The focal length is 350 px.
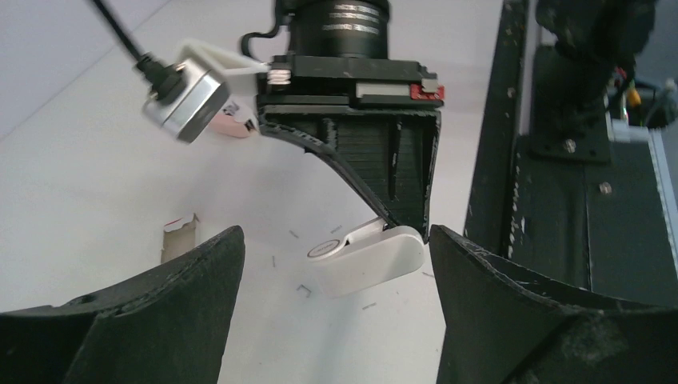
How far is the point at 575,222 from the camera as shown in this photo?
302mm

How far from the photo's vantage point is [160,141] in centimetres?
47.0

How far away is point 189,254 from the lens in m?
0.110

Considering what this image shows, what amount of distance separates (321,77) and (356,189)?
0.223 feet

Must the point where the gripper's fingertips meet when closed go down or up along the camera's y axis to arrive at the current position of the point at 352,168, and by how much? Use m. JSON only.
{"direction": "up", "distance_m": 0.032}

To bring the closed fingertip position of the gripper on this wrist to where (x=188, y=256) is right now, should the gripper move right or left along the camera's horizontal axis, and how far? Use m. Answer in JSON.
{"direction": "left", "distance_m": 0.046}

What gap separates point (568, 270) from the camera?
27.8 centimetres

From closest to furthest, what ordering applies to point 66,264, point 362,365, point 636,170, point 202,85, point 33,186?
point 202,85
point 362,365
point 636,170
point 66,264
point 33,186

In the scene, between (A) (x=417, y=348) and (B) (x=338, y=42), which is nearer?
(B) (x=338, y=42)

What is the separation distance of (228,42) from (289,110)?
20.58 inches

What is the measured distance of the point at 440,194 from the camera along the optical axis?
1.139ft

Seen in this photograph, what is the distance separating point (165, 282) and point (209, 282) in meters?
0.023

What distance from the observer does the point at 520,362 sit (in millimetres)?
76

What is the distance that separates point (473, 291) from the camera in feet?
0.333

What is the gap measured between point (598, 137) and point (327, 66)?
1.049 feet

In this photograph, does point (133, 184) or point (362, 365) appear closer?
point (362, 365)

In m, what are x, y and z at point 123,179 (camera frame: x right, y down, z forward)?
(-0.279, -0.020, 0.436)

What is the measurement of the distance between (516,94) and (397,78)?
0.320 metres

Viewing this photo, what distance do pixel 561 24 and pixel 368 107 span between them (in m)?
0.253

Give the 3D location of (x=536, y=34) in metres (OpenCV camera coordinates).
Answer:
(0.273, -0.226, 0.479)

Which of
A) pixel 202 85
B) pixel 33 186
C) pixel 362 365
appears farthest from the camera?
pixel 33 186

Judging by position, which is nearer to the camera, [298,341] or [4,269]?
[298,341]

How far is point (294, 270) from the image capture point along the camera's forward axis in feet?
1.058

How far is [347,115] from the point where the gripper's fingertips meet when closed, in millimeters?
67

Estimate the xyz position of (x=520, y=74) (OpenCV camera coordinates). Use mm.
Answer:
(231, -156, 445)

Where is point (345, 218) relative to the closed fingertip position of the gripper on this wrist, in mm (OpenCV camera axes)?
(6, 7, 198)

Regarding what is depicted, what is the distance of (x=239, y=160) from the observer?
424mm
